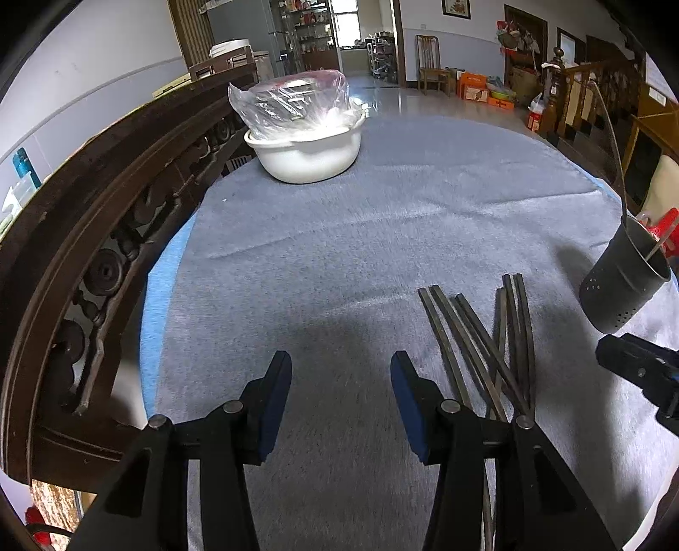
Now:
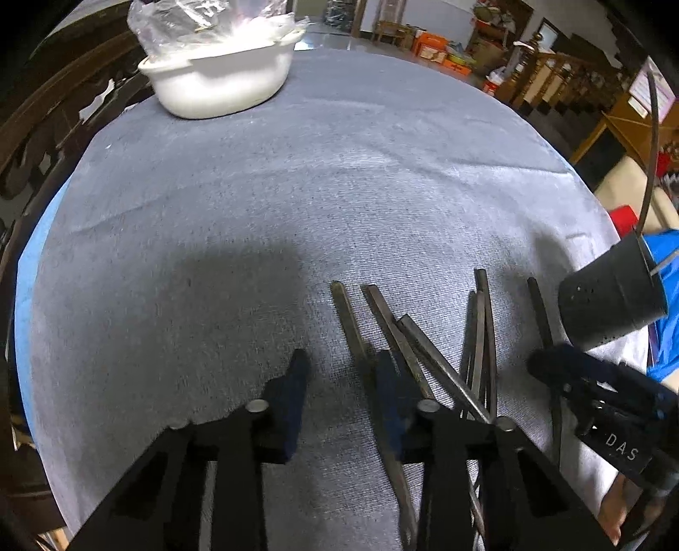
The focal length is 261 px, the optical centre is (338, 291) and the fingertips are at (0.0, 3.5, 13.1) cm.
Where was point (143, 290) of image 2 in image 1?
[279, 295]
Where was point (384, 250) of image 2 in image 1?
[438, 267]
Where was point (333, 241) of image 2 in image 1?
[406, 263]
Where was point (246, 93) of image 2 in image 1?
[334, 165]
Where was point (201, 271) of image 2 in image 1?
[323, 282]
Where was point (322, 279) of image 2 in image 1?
[401, 285]
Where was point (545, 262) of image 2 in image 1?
[566, 267]
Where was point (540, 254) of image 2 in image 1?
[562, 261]
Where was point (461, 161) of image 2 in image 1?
[494, 201]
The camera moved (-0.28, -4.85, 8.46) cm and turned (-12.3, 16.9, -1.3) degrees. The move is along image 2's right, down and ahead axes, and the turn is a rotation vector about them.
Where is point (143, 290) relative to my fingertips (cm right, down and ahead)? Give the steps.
In image 1: (279, 295)
Lens distortion: significant, but it mostly cancels in the depth
With the camera's turn undone = (279, 295) rotated by (12.3, -16.9, 1.3) degrees = (187, 232)
Parallax in y = 232 − 290 = -58 px
Pixels from centre = 232 − 291 = -59 px
Depth = (focal length × move down − pixels from centre × move ahead) ÷ parallax = (261 × (-4.85) − (-59) × 8.46) ÷ (-58) = (-1265.85 − (-499.14)) ÷ (-58) = -766.71 ÷ (-58) = 13.2 cm
Right of the camera ≈ -12.4 cm
Down from the camera ≈ -0.1 cm
From the fingertips = (right, down, depth) − fingertips = (-12.4, -0.1, 13.2) − (0.0, 3.5, 13.1) = (-12.4, -3.6, 0.1) cm
Is that point where the fingertips would close? no
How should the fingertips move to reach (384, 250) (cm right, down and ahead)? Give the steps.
In image 1: (438, 267)
Lens distortion: small
With the camera's turn undone = (438, 267) rotated by (12.3, -16.9, 1.3) degrees = (360, 213)
Parallax in y = 213 − 250 = -37 px
Pixels from centre = 213 − 291 = -78 px
Depth = (focal length × move down − pixels from centre × move ahead) ÷ parallax = (261 × (-4.85) − (-78) × 8.46) ÷ (-37) = (-1265.85 − (-659.88)) ÷ (-37) = -605.97 ÷ (-37) = 16.4 cm
Right of the camera = (x − centre x) × depth ÷ focal length = (384 − 338) × 16.4 ÷ 261 = 2.9 cm
Down from the camera = (y − centre y) × depth ÷ focal length = (250 − 291) × 16.4 ÷ 261 = -2.6 cm
From the fingertips = (right, down, depth) − fingertips = (2.9, -2.6, 16.4) − (0.0, 3.5, 13.1) = (2.9, -6.1, 3.3) cm
Is that point where the fingertips would close? no
